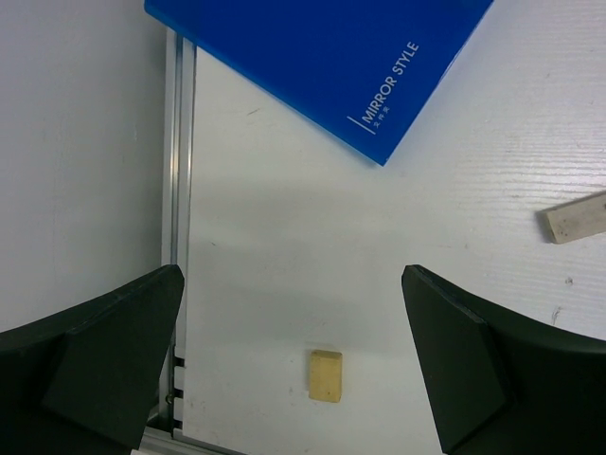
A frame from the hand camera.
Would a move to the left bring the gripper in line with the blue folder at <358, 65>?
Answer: No
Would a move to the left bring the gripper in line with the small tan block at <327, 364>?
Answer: No
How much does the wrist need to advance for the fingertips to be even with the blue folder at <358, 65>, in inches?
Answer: 5.7 inches
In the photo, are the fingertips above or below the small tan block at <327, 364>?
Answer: Above
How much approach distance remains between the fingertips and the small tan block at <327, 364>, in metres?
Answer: 0.009 metres
